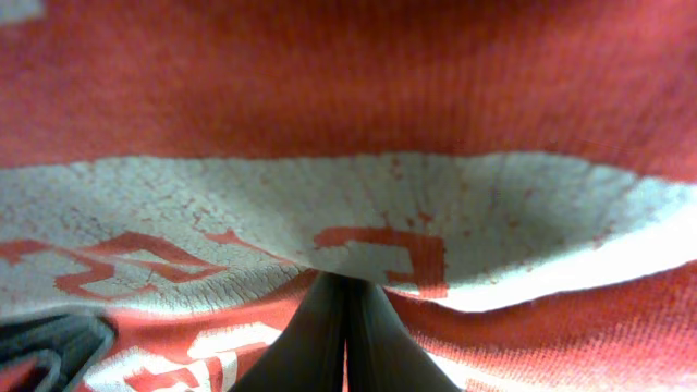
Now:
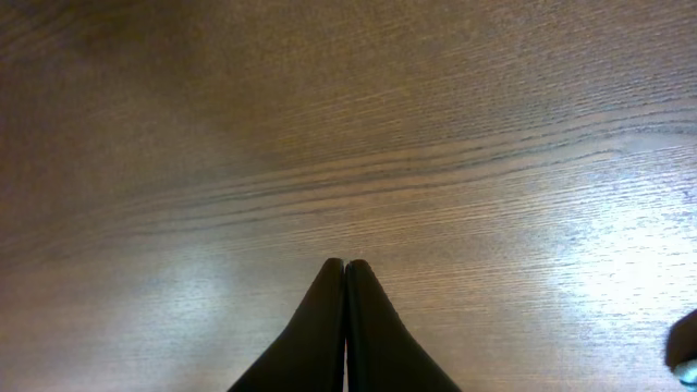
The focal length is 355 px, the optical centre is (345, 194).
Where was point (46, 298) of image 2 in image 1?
out of view
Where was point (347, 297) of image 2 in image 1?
on the gripper
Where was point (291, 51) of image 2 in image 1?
out of view
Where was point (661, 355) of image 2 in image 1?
out of view
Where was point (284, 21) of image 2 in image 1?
out of view
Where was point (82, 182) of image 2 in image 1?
out of view
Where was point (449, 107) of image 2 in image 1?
out of view
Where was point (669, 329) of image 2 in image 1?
out of view
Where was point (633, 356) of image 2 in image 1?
out of view
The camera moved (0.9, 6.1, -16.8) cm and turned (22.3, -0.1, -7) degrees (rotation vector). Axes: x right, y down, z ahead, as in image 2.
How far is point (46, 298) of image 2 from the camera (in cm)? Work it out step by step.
In image 1: out of view, so can't triangulate
Depth by eye ≈ 38.1 cm
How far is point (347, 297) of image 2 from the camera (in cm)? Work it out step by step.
In image 1: it moves with the camera, so can't triangulate
Depth by eye ≈ 7.5 cm
